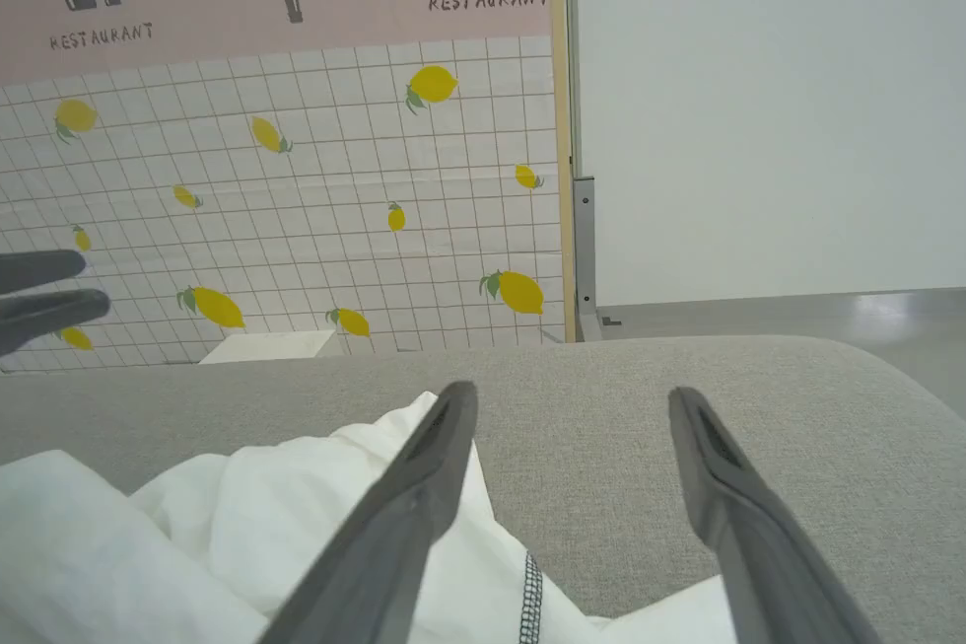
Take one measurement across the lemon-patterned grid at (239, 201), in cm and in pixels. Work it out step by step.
True span ≈ 48.7 cm
Endpoints: (232, 58), (246, 330)
Span in pixels = √((246 - 232)² + (330 - 58)²) = 272 px
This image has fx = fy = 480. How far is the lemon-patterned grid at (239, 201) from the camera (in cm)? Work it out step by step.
Distance from the camera = focal length × true span / span in pixels = 480 × 48.7 / 272 = 85.9 cm
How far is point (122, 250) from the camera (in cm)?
87.8
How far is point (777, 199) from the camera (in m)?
0.997
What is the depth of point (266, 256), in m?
0.888
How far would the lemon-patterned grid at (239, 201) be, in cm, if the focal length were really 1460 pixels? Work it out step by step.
Distance from the camera = focal length × true span / span in pixels = 1460 × 48.7 / 272 = 261.4 cm
